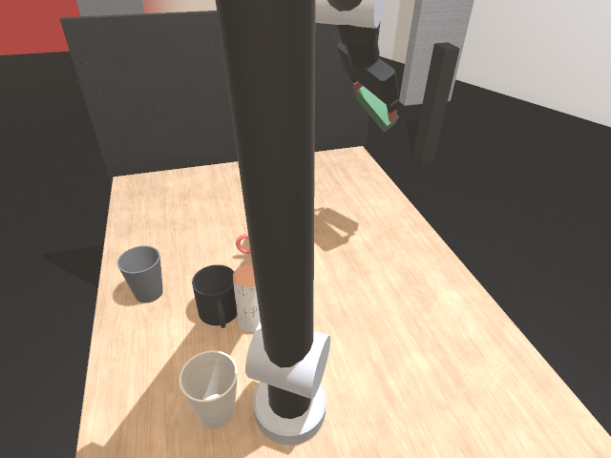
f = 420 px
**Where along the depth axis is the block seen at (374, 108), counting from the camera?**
0.83 metres

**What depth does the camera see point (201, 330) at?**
0.81 metres

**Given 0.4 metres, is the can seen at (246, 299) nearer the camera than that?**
no

